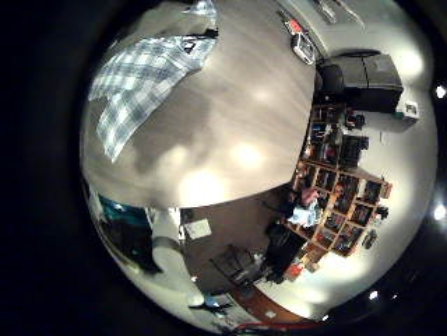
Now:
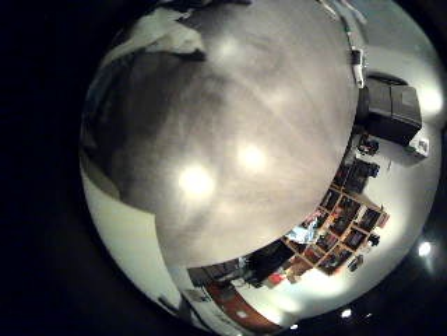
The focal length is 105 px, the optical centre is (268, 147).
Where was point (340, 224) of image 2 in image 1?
[343, 202]
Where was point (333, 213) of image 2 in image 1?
[334, 192]
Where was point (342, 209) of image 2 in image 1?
[342, 187]
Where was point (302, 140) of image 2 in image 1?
[230, 107]
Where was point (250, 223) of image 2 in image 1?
[208, 161]
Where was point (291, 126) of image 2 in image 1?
[218, 100]
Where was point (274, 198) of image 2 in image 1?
[220, 144]
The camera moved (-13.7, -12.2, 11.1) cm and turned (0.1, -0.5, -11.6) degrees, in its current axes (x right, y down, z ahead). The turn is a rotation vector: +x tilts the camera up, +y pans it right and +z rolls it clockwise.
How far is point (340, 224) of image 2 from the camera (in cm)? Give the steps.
Match in image 1: (343, 202)
Lens distortion: too large to triangulate
Depth by eye ≈ 134.9 cm
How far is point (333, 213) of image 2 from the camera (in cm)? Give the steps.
Match in image 1: (334, 192)
Lens distortion: too large to triangulate
Depth by eye ≈ 139.0 cm
